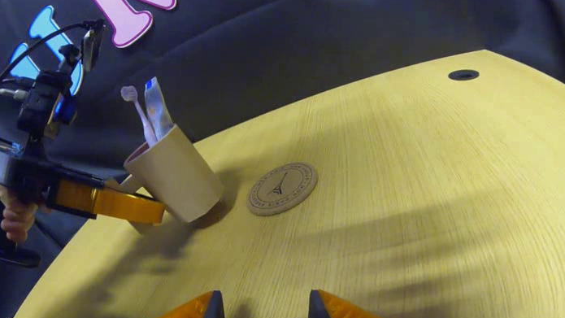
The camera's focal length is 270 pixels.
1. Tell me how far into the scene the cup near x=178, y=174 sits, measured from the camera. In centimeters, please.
about 26.2 centimeters
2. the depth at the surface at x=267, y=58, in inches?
about 19.6 inches
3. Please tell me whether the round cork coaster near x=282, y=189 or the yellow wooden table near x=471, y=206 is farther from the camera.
the round cork coaster
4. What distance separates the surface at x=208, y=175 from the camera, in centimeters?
about 29.2 centimeters
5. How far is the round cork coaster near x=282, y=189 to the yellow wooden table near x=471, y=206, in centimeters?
about 20.7 centimeters
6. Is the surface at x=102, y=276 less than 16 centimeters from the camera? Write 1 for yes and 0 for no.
0
